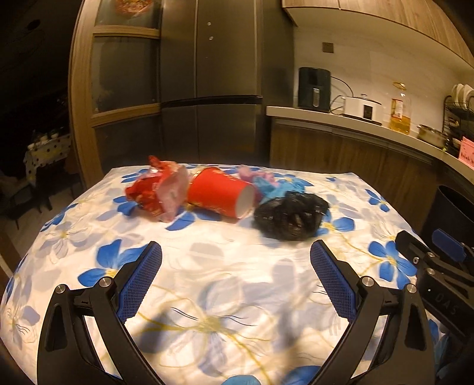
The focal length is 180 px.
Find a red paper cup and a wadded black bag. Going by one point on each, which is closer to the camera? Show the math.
Red paper cup: pixel (221, 192), depth ≈ 25.2 cm
Wadded black bag: pixel (292, 218), depth ≈ 21.3 cm
Comparison: 21.3 < 25.2
Closer to the camera: wadded black bag
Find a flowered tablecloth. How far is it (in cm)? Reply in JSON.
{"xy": [225, 284], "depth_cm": 16.8}
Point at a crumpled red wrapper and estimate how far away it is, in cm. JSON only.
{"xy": [154, 189], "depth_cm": 23.7}
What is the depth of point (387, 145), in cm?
62.0
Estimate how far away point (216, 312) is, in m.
0.139
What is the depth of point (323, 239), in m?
0.222
